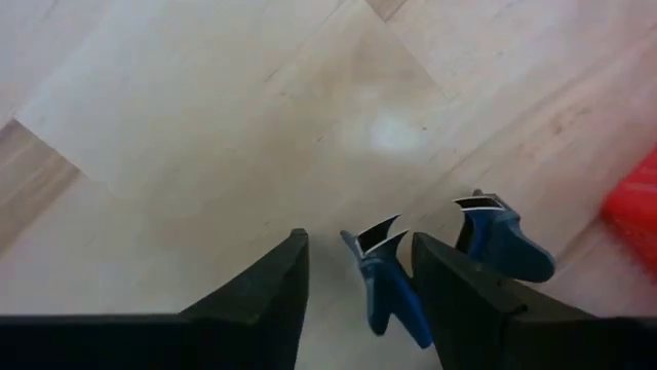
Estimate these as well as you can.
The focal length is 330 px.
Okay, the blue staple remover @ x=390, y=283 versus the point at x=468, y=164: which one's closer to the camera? The blue staple remover @ x=390, y=283
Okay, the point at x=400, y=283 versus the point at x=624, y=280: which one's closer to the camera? The point at x=400, y=283
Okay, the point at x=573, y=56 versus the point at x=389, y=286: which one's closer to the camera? The point at x=389, y=286
